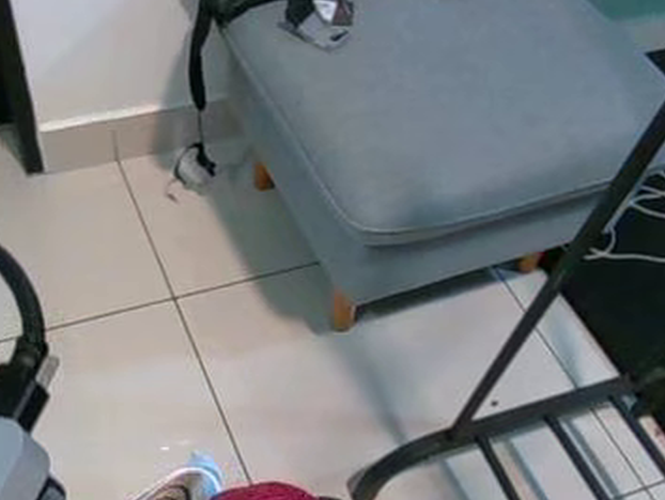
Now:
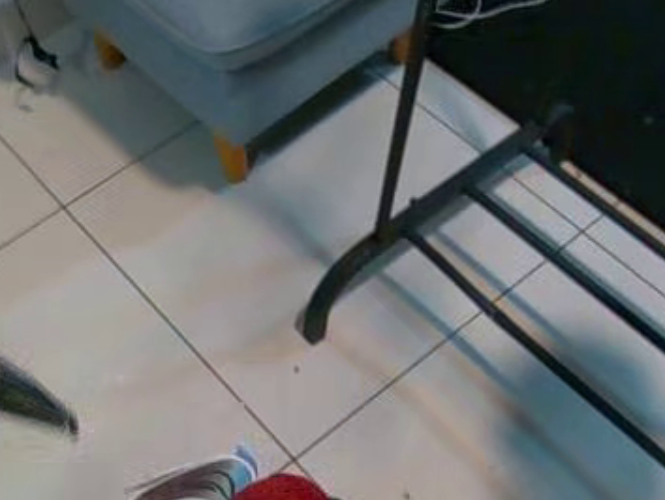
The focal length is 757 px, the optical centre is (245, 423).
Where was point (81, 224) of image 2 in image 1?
[184, 319]
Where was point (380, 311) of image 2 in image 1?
[431, 498]
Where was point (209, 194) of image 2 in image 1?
[309, 332]
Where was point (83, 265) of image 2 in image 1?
[173, 358]
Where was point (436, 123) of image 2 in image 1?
[538, 339]
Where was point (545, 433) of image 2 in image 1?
out of view
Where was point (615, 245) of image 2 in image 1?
out of view
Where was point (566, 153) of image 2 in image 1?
[651, 409]
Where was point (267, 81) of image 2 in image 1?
[397, 262]
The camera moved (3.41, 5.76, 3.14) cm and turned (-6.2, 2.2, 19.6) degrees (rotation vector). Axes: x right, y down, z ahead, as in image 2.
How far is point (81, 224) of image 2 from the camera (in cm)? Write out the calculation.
Match in image 1: (184, 319)
Lens distortion: small
Corrected for the turn = (184, 319) rotated by (6.2, -2.2, -19.6) degrees = (107, 267)
Parallax in y = 267 - 224 = 43 px
Pixels from centre = 267 - 423 = -156 px
Depth = (focal length * move down - pixels from centre * move ahead) / parallax = (757 * 5.76 - (-156) * 3.14) / 43 = (4360.32 - (-489.84)) / 43 = 4850.16 / 43 = 112.8 cm
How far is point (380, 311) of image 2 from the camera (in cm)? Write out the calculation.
Match in image 1: (431, 498)
Lens distortion: small
Corrected for the turn = (431, 498) rotated by (6.2, -2.2, -19.6) degrees = (401, 356)
Parallax in y = 356 - 311 = 45 px
Pixels from centre = 356 - 423 = -67 px
Depth = (focal length * move down - pixels from centre * move ahead) / parallax = (757 * 5.76 - (-67) * 3.14) / 45 = (4360.32 - (-210.38)) / 45 = 4570.7 / 45 = 101.6 cm
